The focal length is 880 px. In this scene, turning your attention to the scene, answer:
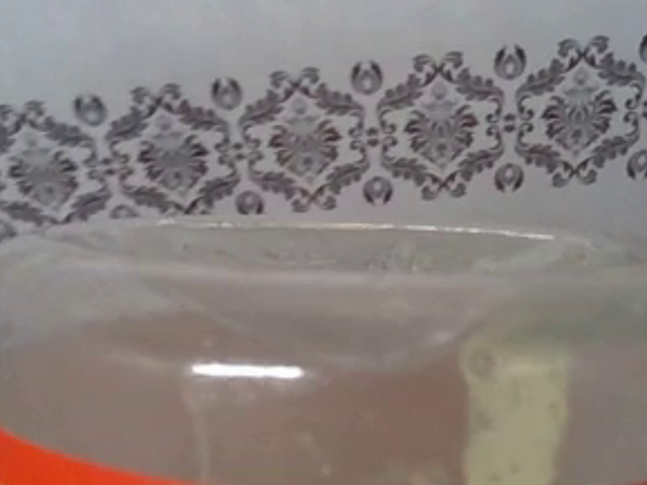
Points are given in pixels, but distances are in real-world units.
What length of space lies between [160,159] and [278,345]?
1.169 feet

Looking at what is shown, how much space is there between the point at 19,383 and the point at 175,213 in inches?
14.29

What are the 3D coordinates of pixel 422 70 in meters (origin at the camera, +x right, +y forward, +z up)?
(0.041, 0.376, 0.071)

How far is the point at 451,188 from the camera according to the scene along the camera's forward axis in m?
0.408

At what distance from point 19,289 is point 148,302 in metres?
0.010

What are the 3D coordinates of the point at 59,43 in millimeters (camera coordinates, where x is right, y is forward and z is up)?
(-108, 369, 80)

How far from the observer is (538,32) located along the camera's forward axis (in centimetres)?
36.7

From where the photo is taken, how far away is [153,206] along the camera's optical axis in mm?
413

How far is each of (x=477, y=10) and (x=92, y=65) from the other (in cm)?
15.9

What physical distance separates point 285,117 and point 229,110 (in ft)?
0.079

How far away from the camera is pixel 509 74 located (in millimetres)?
377

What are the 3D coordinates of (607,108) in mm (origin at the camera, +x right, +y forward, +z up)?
(123, 385, 57)

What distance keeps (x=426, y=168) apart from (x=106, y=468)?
1.175 ft

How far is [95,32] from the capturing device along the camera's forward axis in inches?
14.43

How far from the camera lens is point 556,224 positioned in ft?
1.375

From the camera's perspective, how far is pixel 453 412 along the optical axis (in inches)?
1.93

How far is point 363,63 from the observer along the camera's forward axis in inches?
14.75

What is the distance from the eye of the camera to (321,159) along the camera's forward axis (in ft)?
1.311
